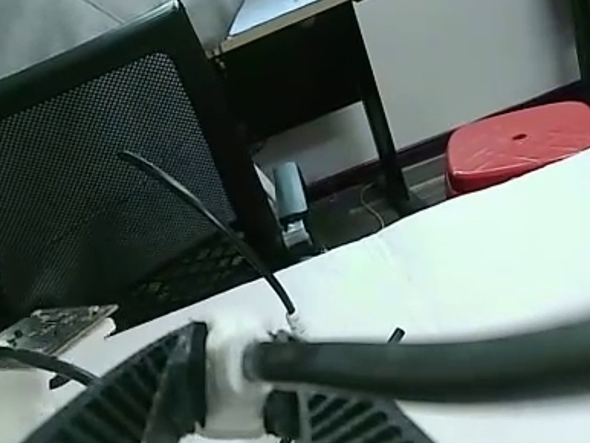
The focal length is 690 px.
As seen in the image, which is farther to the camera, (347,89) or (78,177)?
(347,89)

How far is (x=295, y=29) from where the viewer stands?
5.328 feet

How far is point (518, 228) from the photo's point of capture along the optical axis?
16.99 inches

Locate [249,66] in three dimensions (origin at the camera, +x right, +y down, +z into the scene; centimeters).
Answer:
(-10.9, -37.2, 166.4)

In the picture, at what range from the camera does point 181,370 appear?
0.121 m

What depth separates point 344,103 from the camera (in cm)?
176.3

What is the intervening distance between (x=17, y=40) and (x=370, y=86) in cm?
114.6

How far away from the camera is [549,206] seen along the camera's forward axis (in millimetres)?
440

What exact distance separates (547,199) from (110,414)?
0.397 meters

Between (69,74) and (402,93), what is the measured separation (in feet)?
4.742

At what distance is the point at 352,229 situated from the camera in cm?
183.6

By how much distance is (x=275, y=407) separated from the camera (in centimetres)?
11.8

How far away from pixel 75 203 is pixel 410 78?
1.379 meters

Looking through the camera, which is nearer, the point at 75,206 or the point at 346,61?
the point at 75,206

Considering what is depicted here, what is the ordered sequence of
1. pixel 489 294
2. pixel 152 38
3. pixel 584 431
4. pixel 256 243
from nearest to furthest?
pixel 584 431 < pixel 489 294 < pixel 152 38 < pixel 256 243

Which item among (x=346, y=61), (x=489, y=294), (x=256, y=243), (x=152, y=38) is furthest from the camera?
(x=346, y=61)

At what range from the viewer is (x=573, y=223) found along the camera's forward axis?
1.366ft

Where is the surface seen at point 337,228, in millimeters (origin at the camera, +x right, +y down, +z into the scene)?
(114, 19, 1873)

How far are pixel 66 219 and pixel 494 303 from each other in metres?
0.464

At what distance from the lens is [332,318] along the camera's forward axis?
416 mm

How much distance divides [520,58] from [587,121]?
0.834m

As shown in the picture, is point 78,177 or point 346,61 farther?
point 346,61

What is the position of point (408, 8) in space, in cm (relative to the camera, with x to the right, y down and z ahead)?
(29.3, -55.0, 182.0)
